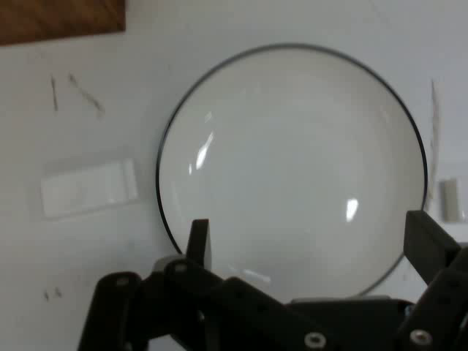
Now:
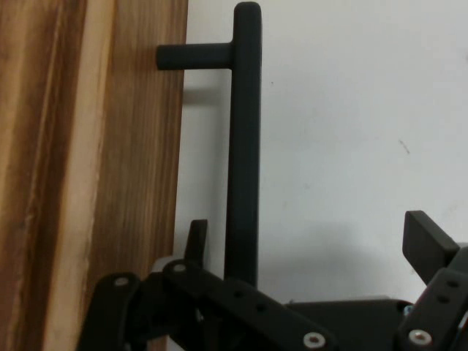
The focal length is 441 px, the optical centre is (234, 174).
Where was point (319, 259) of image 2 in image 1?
out of view
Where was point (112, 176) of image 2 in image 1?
out of view
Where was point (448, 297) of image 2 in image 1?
on the gripper
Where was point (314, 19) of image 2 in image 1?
out of view
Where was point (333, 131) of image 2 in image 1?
out of view
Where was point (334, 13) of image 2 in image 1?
out of view
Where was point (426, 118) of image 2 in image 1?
out of view
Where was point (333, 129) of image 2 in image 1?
out of view
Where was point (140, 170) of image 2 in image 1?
out of view
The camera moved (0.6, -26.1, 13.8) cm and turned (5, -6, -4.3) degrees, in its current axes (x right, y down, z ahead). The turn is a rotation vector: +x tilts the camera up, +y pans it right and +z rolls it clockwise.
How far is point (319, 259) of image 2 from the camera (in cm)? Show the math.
In image 1: out of view, so can't triangulate
Estimated depth ≈ 25.5 cm
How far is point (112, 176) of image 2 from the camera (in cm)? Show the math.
In image 1: out of view, so can't triangulate
Estimated depth ≈ 18.0 cm
